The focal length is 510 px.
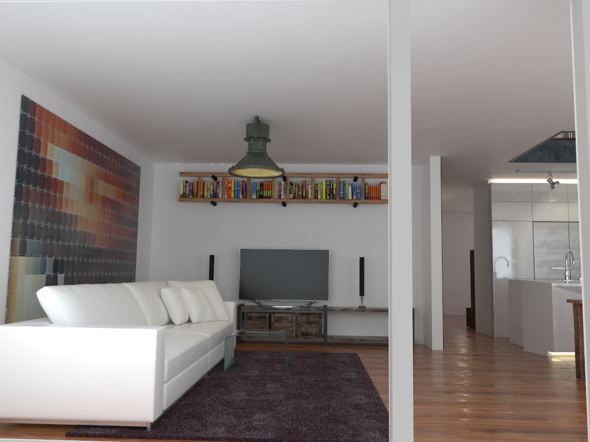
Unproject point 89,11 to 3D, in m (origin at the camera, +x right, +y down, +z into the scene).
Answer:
(-1.26, -1.28, 3.12)

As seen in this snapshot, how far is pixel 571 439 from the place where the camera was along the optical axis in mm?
2961

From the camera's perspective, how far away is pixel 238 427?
9.96 feet

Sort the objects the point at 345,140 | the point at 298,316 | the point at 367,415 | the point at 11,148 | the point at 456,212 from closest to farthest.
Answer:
1. the point at 367,415
2. the point at 11,148
3. the point at 345,140
4. the point at 298,316
5. the point at 456,212

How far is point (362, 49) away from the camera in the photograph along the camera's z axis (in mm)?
3575

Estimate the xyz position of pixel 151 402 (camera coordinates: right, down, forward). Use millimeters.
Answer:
(-822, 1041, 2935)

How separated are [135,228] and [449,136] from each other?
4065mm

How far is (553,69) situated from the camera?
12.7 ft

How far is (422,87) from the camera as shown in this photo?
14.1ft

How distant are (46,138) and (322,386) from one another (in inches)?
125

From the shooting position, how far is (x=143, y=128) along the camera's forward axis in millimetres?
5629

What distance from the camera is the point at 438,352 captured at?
6270mm

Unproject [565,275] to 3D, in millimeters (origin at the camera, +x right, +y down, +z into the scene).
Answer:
(3526, 717, 6660)

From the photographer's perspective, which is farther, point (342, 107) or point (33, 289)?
point (342, 107)

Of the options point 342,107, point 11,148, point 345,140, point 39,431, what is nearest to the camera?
point 39,431

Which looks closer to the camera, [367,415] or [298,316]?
[367,415]

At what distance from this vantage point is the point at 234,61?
3.82 m

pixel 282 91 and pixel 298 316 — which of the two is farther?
pixel 298 316

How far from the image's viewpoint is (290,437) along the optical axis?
2.86m

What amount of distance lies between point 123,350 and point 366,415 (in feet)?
5.21

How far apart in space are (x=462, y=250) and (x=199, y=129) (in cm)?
888

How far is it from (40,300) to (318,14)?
8.22 ft

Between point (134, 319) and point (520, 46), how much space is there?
11.6 ft
